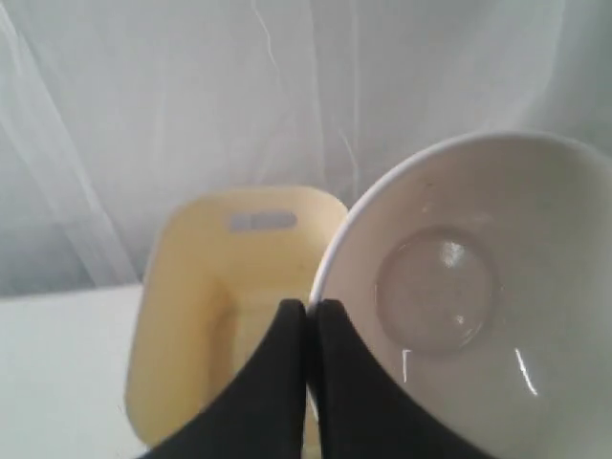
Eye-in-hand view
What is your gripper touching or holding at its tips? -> The rim of a white bowl
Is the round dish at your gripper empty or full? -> Empty
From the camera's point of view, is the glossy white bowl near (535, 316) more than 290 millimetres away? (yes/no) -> no
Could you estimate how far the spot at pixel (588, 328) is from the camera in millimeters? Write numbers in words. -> one hundred fifty-four millimetres
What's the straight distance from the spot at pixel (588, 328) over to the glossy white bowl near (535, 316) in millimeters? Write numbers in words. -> sixteen millimetres
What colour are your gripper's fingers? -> Black
